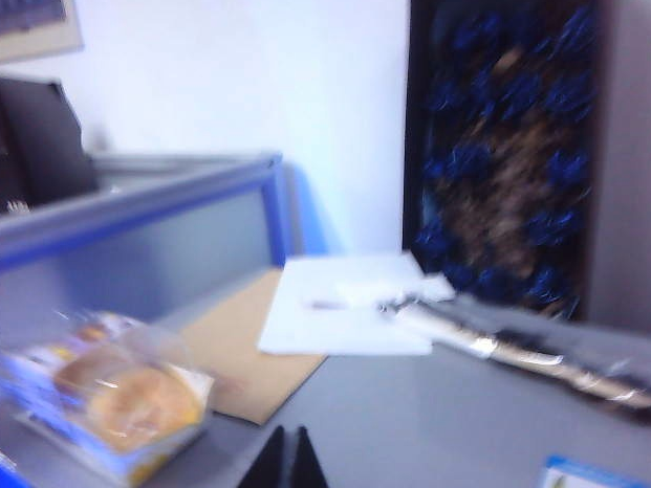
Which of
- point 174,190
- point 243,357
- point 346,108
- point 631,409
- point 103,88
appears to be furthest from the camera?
point 103,88

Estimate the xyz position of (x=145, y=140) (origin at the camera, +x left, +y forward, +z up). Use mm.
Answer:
(391, 1045, 224)

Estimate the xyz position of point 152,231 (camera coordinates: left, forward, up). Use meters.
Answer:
(0.225, 0.627, 0.016)

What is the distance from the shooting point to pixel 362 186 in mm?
789

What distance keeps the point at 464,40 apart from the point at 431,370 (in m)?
0.43

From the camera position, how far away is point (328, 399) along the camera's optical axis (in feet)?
1.05

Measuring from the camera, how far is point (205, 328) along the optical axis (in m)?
0.43

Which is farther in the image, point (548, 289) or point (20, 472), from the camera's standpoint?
point (548, 289)

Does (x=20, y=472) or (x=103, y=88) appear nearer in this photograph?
(x=20, y=472)

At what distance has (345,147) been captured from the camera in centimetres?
78.4

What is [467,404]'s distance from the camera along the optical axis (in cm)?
30.2

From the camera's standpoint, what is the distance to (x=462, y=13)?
0.59 metres

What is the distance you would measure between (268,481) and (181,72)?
37.89 inches

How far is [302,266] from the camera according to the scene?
55.0 cm

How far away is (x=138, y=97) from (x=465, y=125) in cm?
72.7

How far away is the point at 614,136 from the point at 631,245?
0.14 m

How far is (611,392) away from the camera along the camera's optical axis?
0.28 m

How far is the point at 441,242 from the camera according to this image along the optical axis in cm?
59.3

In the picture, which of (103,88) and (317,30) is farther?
(103,88)

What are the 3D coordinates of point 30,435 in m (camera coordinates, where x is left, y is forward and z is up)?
(0.190, 0.312, -0.124)

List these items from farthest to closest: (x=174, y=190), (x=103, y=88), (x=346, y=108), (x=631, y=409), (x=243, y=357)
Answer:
(x=103, y=88) → (x=346, y=108) → (x=174, y=190) → (x=243, y=357) → (x=631, y=409)

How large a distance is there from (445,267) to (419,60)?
0.834 ft

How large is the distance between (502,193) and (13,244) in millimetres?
530
